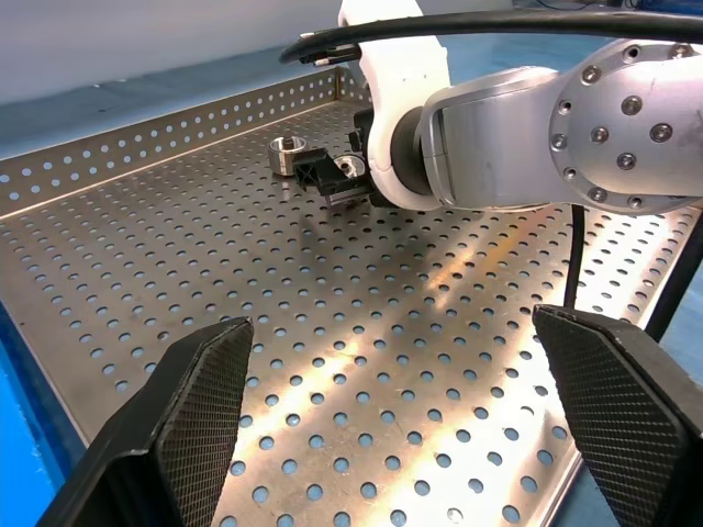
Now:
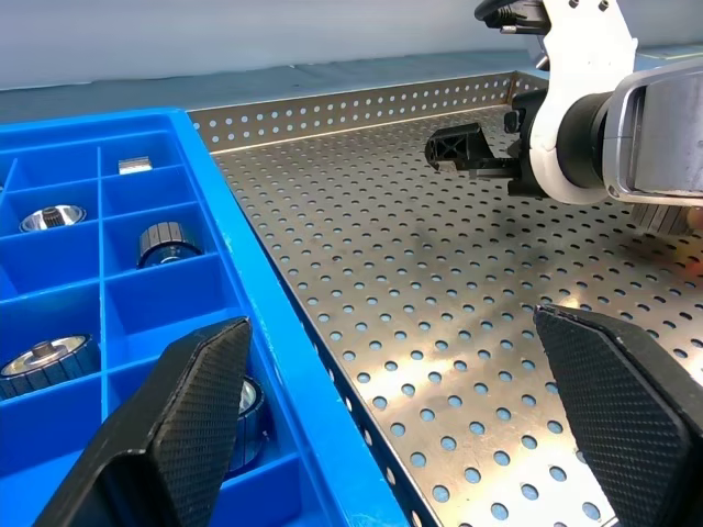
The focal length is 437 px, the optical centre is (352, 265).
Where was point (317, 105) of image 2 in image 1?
[126, 134]
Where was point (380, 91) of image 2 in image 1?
[199, 105]
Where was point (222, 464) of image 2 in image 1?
on the gripper
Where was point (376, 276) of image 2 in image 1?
hidden
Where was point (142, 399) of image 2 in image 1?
on the gripper
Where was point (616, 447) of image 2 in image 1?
on the gripper
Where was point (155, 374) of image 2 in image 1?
on the gripper
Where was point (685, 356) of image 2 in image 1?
hidden
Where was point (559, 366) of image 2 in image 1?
on the gripper
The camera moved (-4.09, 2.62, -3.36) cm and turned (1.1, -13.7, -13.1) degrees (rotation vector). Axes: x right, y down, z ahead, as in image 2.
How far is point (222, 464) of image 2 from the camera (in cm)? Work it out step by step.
In image 1: it moves with the camera, so can't triangulate
Depth ~ 8.2 cm
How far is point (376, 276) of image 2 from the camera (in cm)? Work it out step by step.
In image 1: hidden, so can't triangulate
Depth ~ 28.6 cm
